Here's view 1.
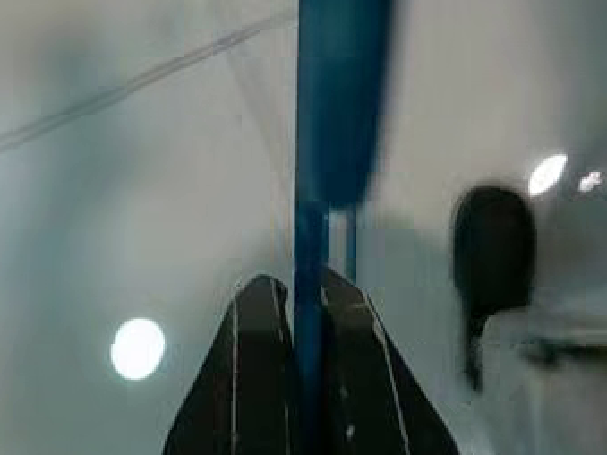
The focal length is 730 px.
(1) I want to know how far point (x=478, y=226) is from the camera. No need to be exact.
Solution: Around 623 mm
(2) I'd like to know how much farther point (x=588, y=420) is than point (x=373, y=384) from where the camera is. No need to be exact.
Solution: Around 207 mm
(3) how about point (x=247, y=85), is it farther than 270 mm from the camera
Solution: Yep
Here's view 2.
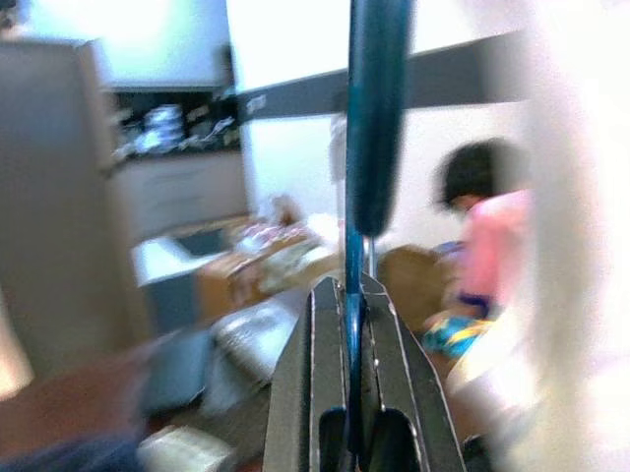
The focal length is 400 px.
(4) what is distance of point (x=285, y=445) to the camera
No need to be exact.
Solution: Around 63 mm
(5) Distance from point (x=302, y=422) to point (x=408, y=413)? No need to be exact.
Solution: Around 18 mm
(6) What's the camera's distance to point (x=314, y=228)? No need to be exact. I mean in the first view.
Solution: Around 90 mm
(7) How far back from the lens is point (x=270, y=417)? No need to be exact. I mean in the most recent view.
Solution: Around 68 mm
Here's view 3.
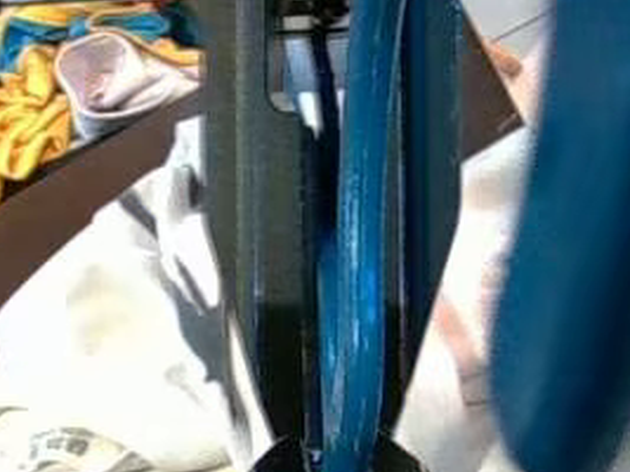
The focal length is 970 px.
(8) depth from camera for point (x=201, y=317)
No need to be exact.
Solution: Around 337 mm
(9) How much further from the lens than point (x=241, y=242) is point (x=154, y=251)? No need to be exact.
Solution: Around 235 mm
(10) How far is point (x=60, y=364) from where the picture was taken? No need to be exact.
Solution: Around 346 mm
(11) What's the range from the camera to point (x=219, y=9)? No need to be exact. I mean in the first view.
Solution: Around 675 mm
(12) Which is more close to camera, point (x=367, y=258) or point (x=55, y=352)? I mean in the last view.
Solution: Point (x=367, y=258)
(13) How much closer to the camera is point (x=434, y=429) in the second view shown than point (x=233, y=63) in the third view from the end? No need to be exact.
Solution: 615 mm
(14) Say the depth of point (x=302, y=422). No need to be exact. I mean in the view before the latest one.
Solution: Around 63 mm
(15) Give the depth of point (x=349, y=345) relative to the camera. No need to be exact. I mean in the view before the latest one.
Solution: Around 78 mm
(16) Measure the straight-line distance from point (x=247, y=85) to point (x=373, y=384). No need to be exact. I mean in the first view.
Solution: Around 622 mm
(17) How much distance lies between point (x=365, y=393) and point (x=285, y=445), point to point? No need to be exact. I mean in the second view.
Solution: Around 17 mm
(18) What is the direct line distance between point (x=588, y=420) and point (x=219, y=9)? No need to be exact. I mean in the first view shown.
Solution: Around 513 mm
